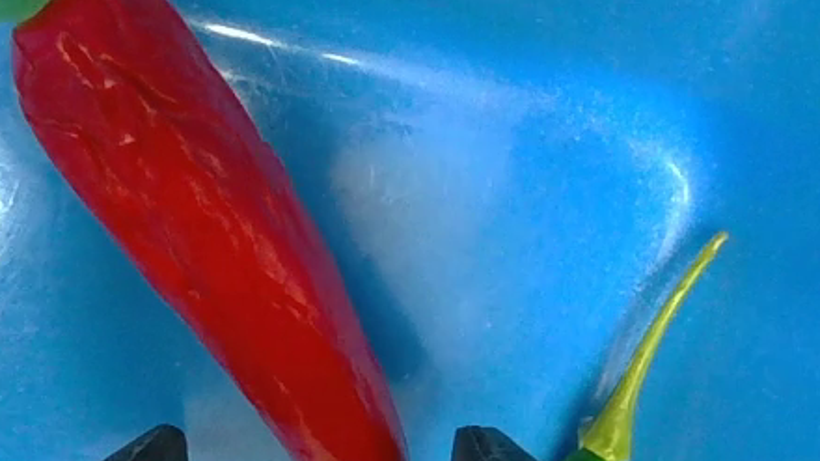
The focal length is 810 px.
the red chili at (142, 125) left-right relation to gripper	Left.
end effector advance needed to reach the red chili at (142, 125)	0.5 cm.
